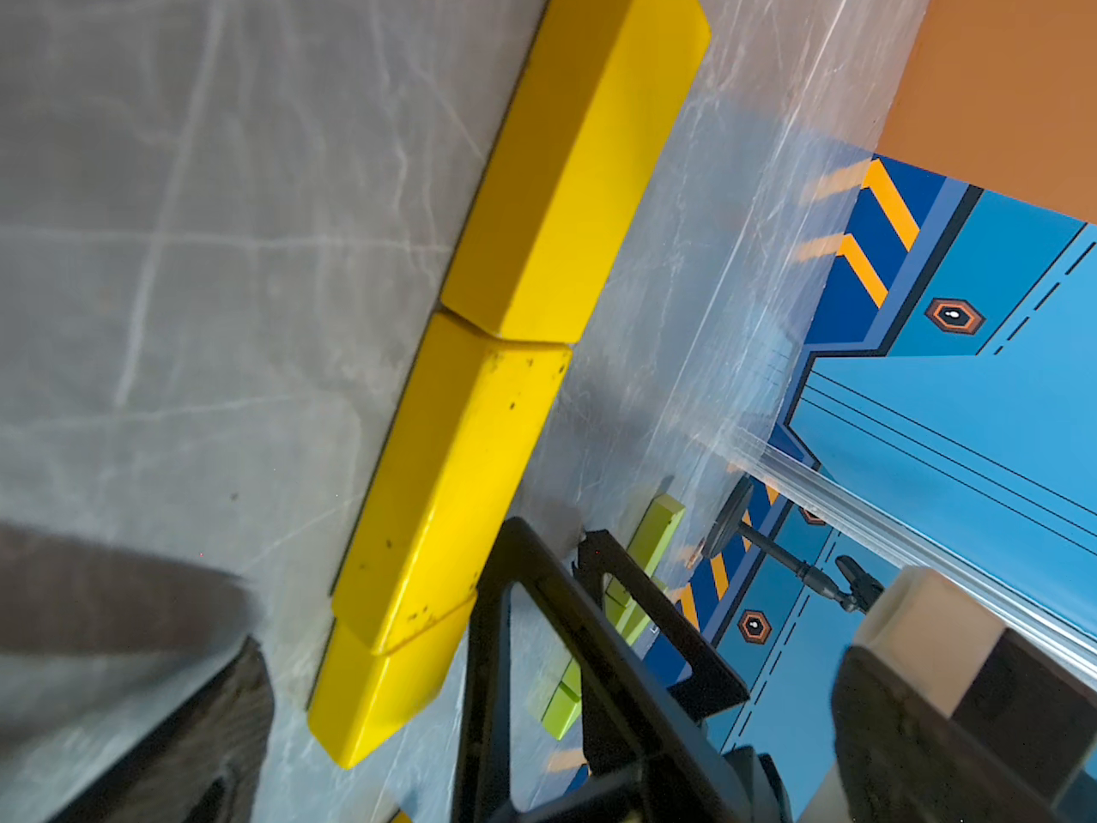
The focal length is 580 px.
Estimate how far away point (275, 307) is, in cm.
7.4
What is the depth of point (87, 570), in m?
0.069
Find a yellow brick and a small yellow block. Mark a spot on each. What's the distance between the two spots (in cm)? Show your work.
Yellow brick: pixel (481, 390), depth ≈ 9.5 cm
Small yellow block: pixel (372, 690), depth ≈ 11.2 cm
Offset across the image ≈ 6.0 cm
Depth offset = 11.2 − 9.5 = 1.7 cm
Total distance = √(offset across the image² + depth offset²) = √(6.0² + 1.7²) = 6.2 cm
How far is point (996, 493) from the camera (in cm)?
65.7
